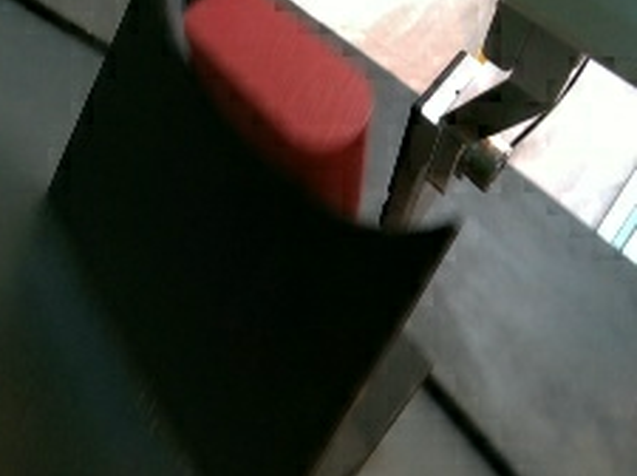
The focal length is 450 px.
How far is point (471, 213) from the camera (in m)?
0.375
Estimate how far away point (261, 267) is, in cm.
11.3
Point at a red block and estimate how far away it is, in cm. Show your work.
Position in the image: (278, 83)
Opposite edges: (191, 5), (364, 161)
Size in pixels = sqrt((364 - 191)^2 + (161 - 5)^2) = 233 px
True size: about 6.4 cm
Distance = focal length * true size / size in pixels = 450 * 6.4 / 233 = 12.4 cm
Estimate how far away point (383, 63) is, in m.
0.581
